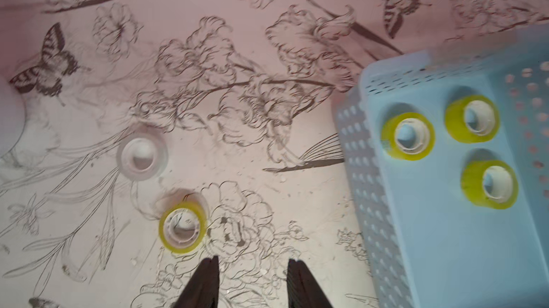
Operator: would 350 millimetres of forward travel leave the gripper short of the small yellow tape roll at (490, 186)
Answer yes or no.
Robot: No.
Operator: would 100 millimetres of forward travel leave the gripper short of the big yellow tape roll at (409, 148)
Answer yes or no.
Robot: Yes.
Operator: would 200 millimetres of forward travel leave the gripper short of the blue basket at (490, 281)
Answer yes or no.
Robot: No.
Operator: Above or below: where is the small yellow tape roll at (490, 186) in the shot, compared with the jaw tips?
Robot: Above.
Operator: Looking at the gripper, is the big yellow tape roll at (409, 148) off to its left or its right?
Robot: right
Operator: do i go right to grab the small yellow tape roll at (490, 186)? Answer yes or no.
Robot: Yes.
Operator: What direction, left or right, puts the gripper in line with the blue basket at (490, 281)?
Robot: right
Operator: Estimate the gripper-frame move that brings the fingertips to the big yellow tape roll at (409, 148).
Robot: 175 millimetres to the right, then 44 millimetres down, then 173 millimetres forward.
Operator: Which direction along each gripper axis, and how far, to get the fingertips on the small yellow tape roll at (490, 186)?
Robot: 265 millimetres to the right, then 79 millimetres down, then 153 millimetres forward.
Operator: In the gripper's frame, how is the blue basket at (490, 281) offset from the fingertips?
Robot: 254 millimetres to the right, then 158 millimetres down, then 101 millimetres forward.
